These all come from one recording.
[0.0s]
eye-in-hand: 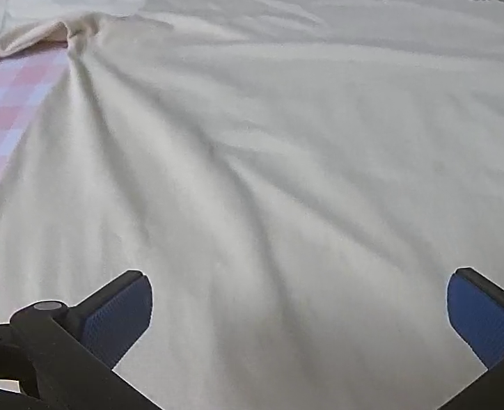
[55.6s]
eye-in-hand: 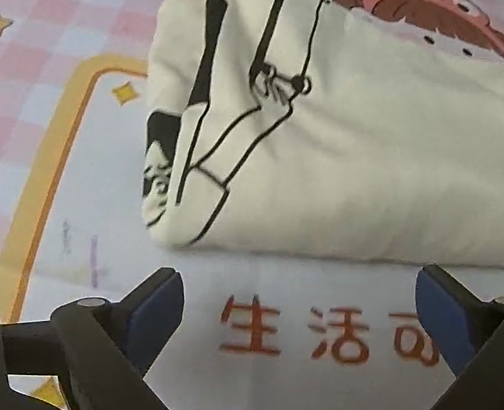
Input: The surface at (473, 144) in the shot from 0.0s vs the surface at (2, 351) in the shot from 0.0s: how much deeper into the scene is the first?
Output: I'd say 177 mm.
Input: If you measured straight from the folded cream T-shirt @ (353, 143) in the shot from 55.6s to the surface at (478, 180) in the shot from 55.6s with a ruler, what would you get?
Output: Looks like 59 mm.
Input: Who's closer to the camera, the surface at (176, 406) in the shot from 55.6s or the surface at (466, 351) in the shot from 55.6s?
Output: Pretty sure it's the surface at (466, 351) in the shot from 55.6s.
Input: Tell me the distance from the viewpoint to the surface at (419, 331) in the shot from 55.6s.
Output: Close to 215 mm.
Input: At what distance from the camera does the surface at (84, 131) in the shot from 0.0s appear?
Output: 297 mm or so.
